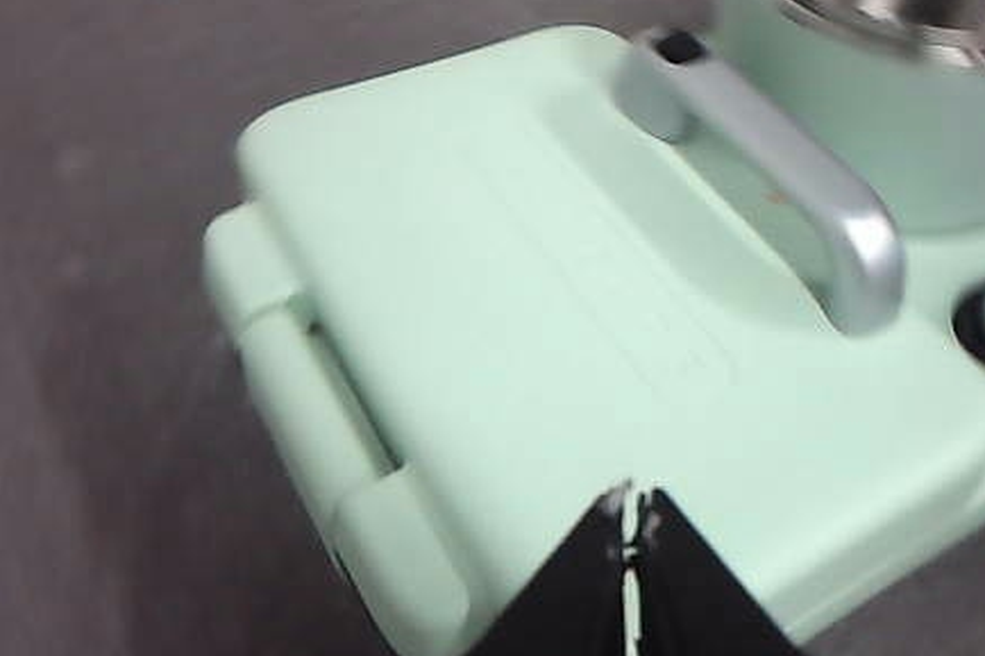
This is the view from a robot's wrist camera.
* **sideways alignment to the griddle @ (x=573, y=348):** 0.8 in to the left
* **the griddle @ (x=573, y=348) axial distance ahead of gripper:** 7.4 in
